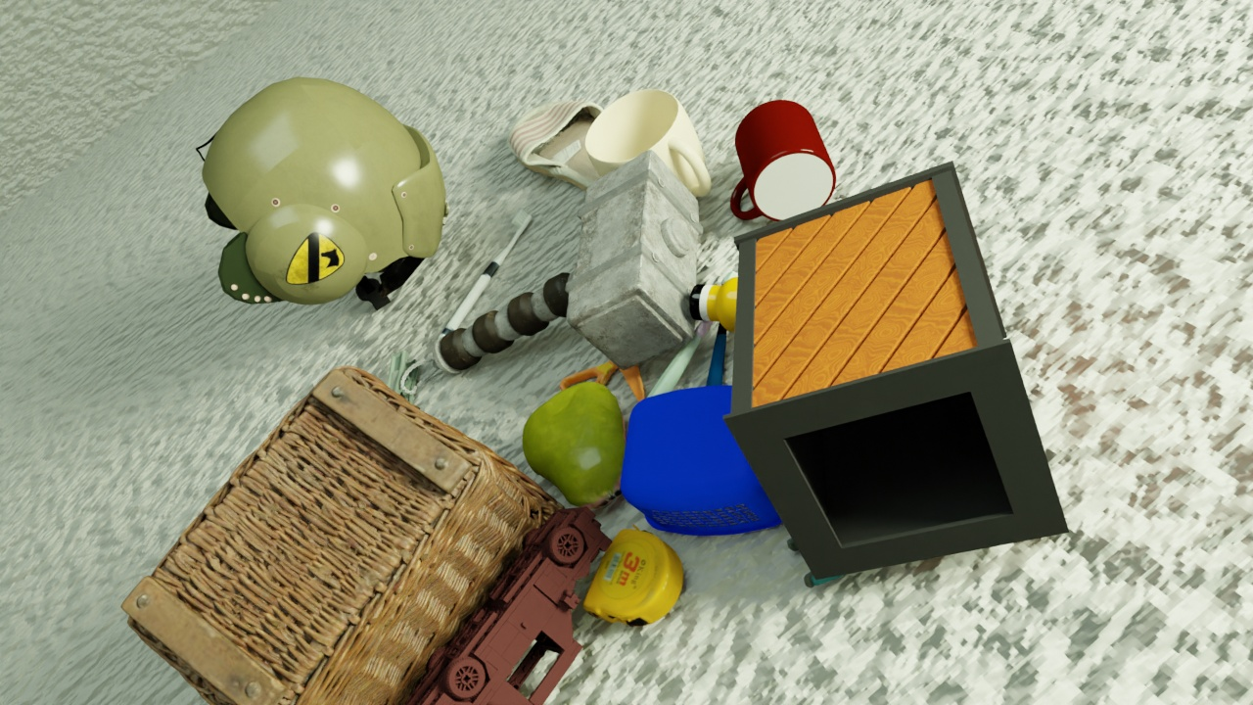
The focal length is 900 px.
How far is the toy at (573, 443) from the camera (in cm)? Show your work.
Edges: (583, 382), (583, 506)
True size ~ 9.6 cm
Size in pixels = 506 - 382 = 124 px
Depth = focal length * true size / size in pixels = 900 * 9.6 / 124 = 69.7 cm
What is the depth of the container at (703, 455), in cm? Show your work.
Edges: (620, 488), (763, 488)
True size ~ 9.8 cm
Size in pixels = 763 - 620 = 143 px
Depth = focal length * true size / size in pixels = 900 * 9.8 / 143 = 61.7 cm
